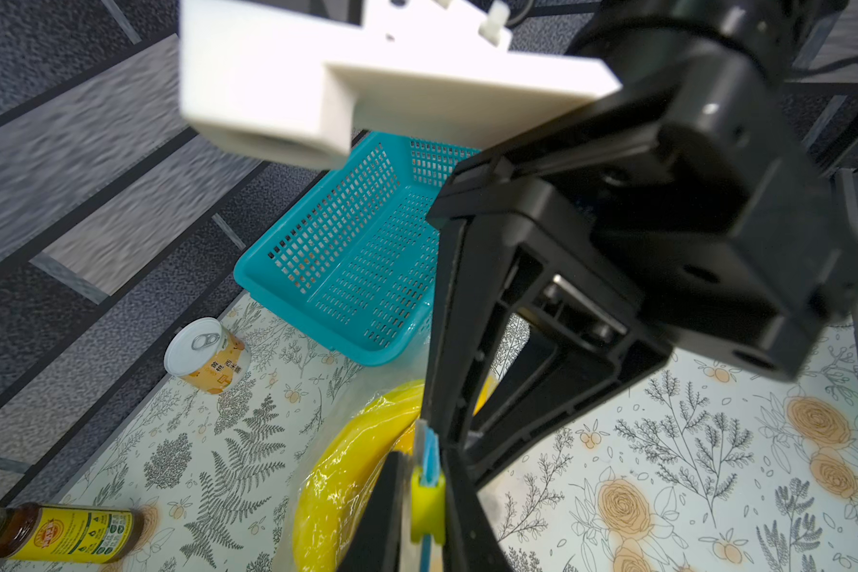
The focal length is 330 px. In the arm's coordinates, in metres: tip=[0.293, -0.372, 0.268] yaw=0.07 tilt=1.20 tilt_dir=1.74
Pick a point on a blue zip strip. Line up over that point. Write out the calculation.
Blue zip strip: pixel (431, 454)
Spot straight below the gripper: (417, 464)
Offset right in the picture ≈ 0.007 m
Offset up in the picture ≈ 0.000 m
Picture right, in the arm's axes = (cos(yaw), sin(yaw)) = (cos(0.07), sin(0.07)) = (0.998, 0.070)
Picture up, in the arm's axes = (-sin(yaw), cos(yaw)) = (-0.070, 0.998)
Move = offset right × picture right + offset up × picture up = 0.007 × (0.998, 0.070) + 0.000 × (-0.070, 0.998) = (0.007, 0.000) m
Target = tip + move = (0.293, -0.372) + (0.007, 0.000) = (0.300, -0.372) m
Length of the move = √(0.007² + 0.000²) = 0.007 m
Lined up before moving (within 0.02 m)? 0.007 < 0.02, so yes
